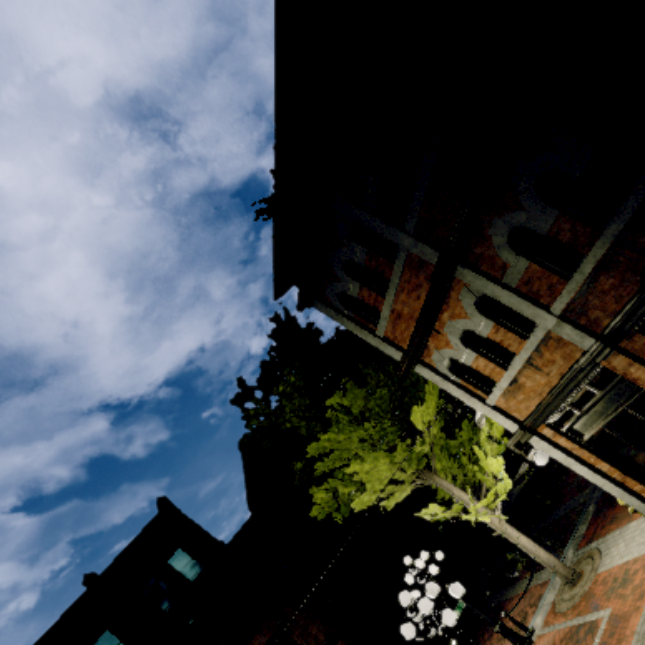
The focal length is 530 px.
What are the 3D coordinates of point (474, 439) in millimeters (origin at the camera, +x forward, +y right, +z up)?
(14647, 4301, -3387)

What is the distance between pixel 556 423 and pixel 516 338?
7.55ft

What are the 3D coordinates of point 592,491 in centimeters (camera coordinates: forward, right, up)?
(1578, 836, -528)

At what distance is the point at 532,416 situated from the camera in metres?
10.3

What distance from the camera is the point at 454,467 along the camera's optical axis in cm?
1415

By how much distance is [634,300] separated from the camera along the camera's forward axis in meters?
7.60

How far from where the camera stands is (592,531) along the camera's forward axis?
13636 millimetres

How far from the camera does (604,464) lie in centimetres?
1016

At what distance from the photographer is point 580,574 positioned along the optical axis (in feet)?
40.2

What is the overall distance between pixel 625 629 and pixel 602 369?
476cm

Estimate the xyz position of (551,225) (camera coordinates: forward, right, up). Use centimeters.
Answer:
(796, 332, 134)

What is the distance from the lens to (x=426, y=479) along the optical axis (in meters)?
13.3

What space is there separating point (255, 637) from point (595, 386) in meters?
22.5

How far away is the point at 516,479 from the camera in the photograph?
30679mm

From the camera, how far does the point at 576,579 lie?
12.2m

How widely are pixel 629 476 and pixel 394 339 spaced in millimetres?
5394

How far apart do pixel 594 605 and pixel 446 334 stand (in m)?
6.70

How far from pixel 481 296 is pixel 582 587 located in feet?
25.1
